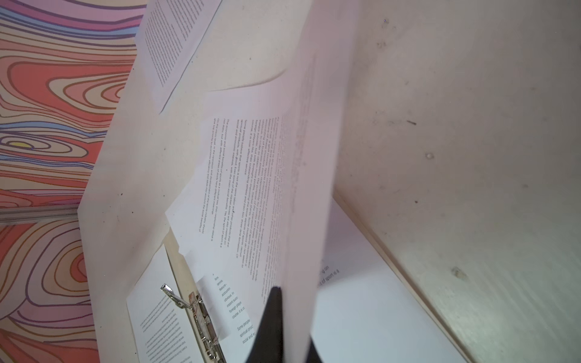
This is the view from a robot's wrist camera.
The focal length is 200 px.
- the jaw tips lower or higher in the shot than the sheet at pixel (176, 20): lower
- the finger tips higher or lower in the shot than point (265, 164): lower
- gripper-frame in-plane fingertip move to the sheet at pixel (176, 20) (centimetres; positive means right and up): [-16.1, 15.5]
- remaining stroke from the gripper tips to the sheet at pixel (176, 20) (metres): 0.336
